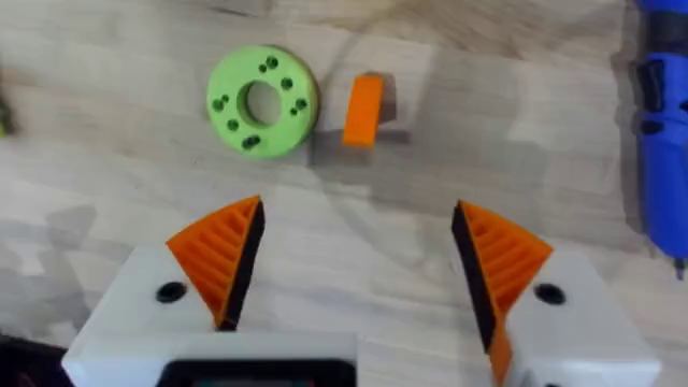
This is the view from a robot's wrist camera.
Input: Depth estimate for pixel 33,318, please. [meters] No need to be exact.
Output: 0.44 meters
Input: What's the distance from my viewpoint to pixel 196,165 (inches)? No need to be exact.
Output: 14 inches
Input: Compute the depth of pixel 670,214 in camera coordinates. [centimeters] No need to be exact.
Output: 29 centimeters
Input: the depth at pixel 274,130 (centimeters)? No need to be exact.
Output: 32 centimeters
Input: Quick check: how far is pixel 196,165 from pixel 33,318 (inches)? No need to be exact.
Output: 11 inches
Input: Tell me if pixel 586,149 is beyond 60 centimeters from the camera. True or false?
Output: false
